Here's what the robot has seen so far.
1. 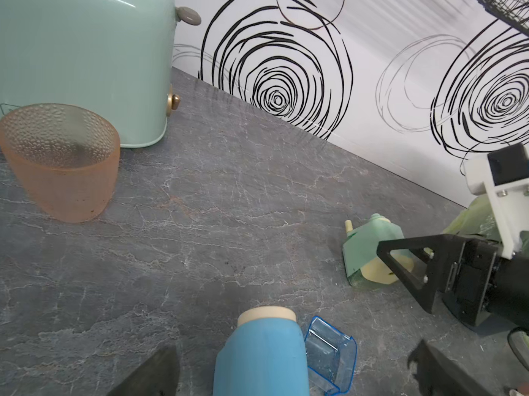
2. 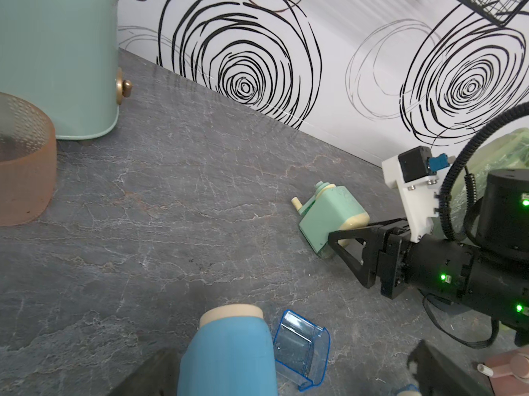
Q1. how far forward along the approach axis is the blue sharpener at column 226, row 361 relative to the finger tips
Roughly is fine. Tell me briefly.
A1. 4 cm or so.

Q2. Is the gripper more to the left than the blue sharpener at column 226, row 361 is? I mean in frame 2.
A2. no

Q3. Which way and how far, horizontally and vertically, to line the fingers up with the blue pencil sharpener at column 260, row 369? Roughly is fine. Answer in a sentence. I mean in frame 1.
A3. Jog 2 cm to the left and 8 cm down.

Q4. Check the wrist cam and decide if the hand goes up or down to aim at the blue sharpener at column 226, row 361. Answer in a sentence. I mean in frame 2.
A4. Go down to aim at the blue sharpener at column 226, row 361.

